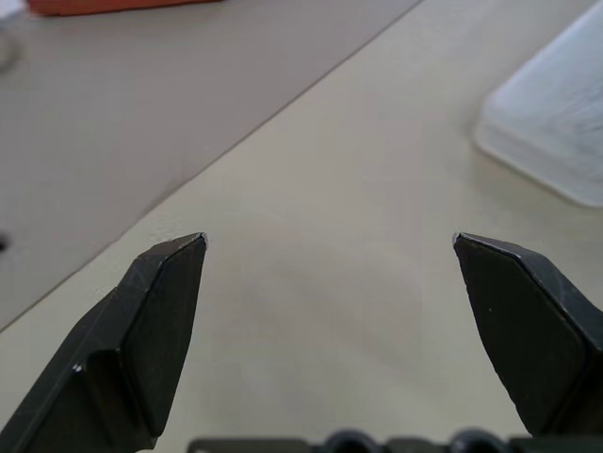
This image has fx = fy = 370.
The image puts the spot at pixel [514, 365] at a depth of 7.6 centimetres.
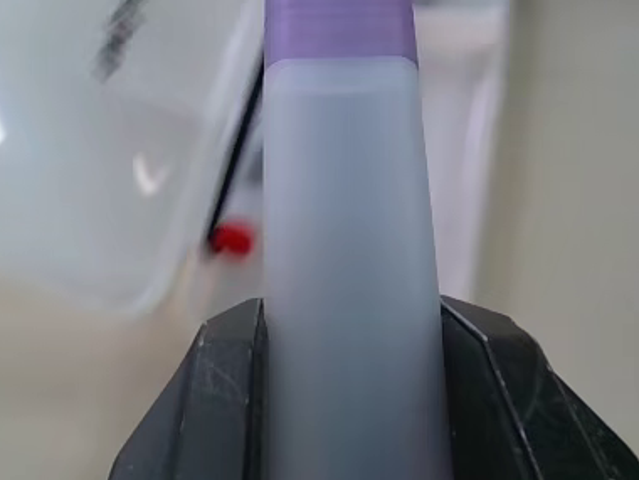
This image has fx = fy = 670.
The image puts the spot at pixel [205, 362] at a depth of 7.7 centimetres.
